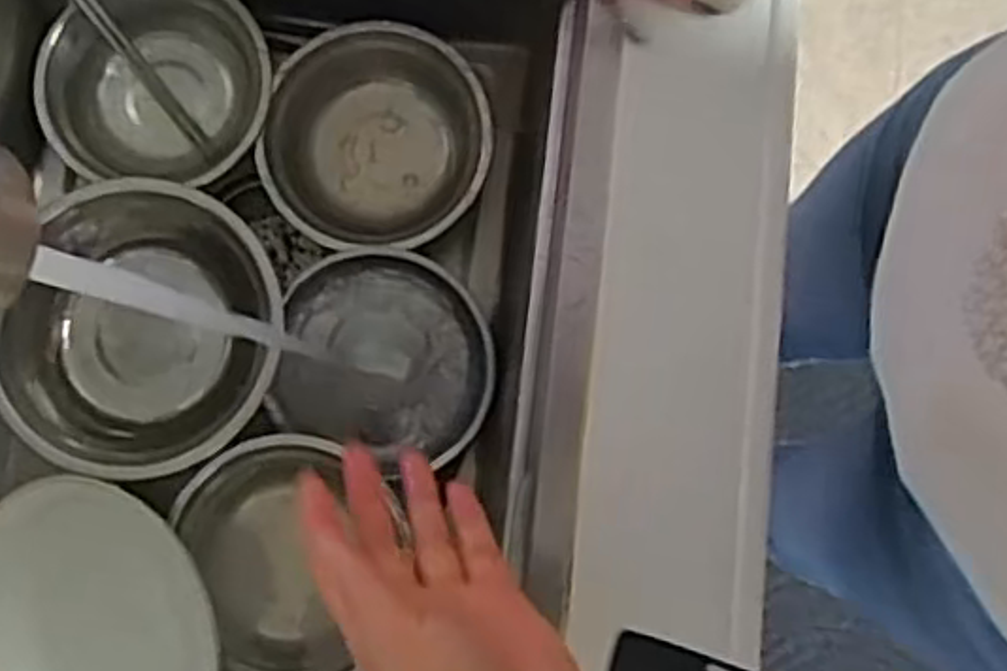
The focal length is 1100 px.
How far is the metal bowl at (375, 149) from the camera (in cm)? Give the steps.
Opposite edges: (256, 146), (494, 146)
Real size: about 16.2 cm
Size in the image = 494 - 256 = 238 px
Distance from the camera = focal length * real size / size in the image = 1100 * 16.2 / 238 = 74.9 cm
